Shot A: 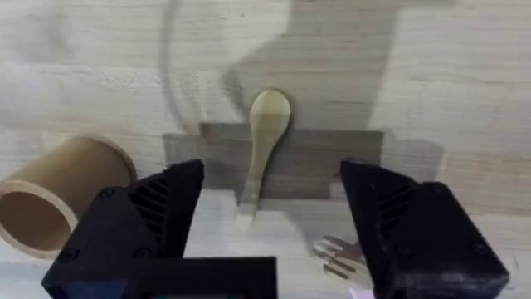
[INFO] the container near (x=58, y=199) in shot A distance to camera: 0.17 meters
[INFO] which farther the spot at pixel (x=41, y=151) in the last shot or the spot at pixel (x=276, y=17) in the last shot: the spot at pixel (x=41, y=151) in the last shot
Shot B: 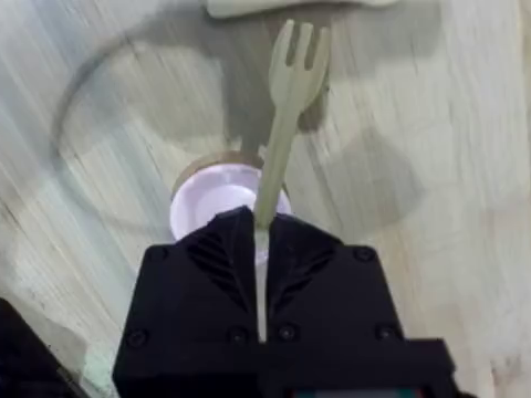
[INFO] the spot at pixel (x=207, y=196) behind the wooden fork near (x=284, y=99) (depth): 0.07 meters
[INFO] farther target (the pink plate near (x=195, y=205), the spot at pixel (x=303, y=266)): the pink plate near (x=195, y=205)
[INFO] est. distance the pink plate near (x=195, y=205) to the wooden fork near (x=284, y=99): 0.10 meters
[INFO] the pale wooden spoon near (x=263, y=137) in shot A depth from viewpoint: 0.20 meters
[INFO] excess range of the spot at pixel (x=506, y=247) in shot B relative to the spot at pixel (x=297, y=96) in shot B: 0.12 meters
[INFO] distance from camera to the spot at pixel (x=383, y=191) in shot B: 0.27 meters
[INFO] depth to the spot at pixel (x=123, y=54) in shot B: 0.22 meters
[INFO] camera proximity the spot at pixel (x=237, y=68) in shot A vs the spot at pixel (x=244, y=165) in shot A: the spot at pixel (x=237, y=68) in shot A
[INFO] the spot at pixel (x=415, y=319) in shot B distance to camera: 0.33 meters
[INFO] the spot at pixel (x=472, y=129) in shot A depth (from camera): 0.19 meters
